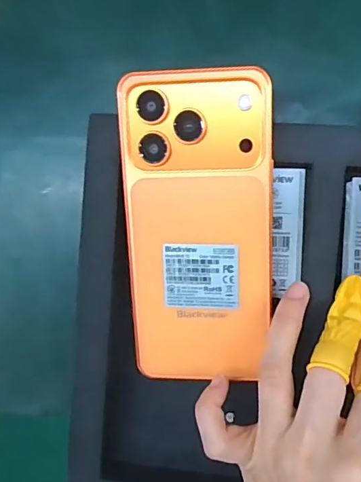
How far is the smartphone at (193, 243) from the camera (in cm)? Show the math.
Edge pixels: (193, 69), (201, 379)
True size across the line of sight ~ 16.2 cm
Size in pixels = sqrt((201 - 193)**2 + (379 - 69)**2) = 310 px
Focal length ~ 450 px
Distance from the camera = focal length * true size / size in pixels = 450 * 16.2 / 310 = 23.5 cm
